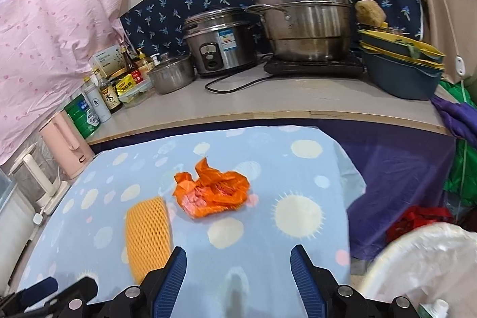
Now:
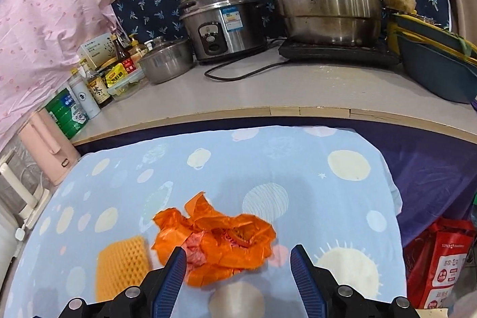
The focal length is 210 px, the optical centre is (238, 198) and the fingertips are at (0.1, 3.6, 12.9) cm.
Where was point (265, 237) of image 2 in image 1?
[243, 187]
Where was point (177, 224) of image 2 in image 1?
[189, 180]
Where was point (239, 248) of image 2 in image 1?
[227, 195]
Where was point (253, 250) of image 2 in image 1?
[235, 195]
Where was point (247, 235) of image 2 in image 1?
[232, 184]
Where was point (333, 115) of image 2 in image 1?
[298, 116]
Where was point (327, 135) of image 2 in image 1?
[293, 131]
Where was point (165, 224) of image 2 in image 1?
[181, 179]
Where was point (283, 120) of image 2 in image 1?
[263, 122]
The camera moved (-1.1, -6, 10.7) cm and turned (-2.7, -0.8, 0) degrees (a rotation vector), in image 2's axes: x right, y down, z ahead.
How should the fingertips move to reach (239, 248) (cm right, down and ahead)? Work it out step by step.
Same point in image 1: (227, 195)
Lens distortion: small
Corrected for the turn = (227, 195) rotated by (2.7, 0.8, 0) degrees = (230, 185)
Parallax in y = 185 − 248 = -63 px
Pixels from centre = 185 − 198 = -13 px
Depth = (focal length × move down − pixels from centre × move ahead) ÷ parallax = (210 × (-6) − (-13) × 10.7) ÷ (-63) = (-1260 − (-139.1)) ÷ (-63) = -1120.9 ÷ (-63) = 17.8 cm
Right of the camera = (x − centre x) × depth ÷ focal length = (239 − 238) × 17.8 ÷ 210 = 0.1 cm
Down from the camera = (y − centre y) × depth ÷ focal length = (248 − 198) × 17.8 ÷ 210 = 4.2 cm
From the fingertips = (right, down, depth) − fingertips = (0.1, 4.2, 17.8) − (0.1, 3.6, 12.9) = (0.0, 0.6, 4.9) cm
Is that point where the fingertips would close? no
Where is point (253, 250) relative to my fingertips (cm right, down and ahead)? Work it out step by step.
Same point in image 1: (235, 195)
Lens distortion: small
Corrected for the turn = (235, 195) rotated by (2.7, 0.8, 0) degrees = (238, 185)
Parallax in y = 185 − 250 = -65 px
Pixels from centre = 185 − 198 = -13 px
Depth = (focal length × move down − pixels from centre × move ahead) ÷ parallax = (210 × (-6) − (-13) × 10.7) ÷ (-65) = (-1260 − (-139.1)) ÷ (-65) = -1120.9 ÷ (-65) = 17.2 cm
Right of the camera = (x − centre x) × depth ÷ focal length = (253 − 238) × 17.2 ÷ 210 = 1.2 cm
Down from the camera = (y − centre y) × depth ÷ focal length = (250 − 198) × 17.2 ÷ 210 = 4.3 cm
From the fingertips = (right, down, depth) − fingertips = (1.2, 4.3, 17.2) − (0.1, 3.6, 12.9) = (1.1, 0.7, 4.3) cm
Is that point where the fingertips would close? no
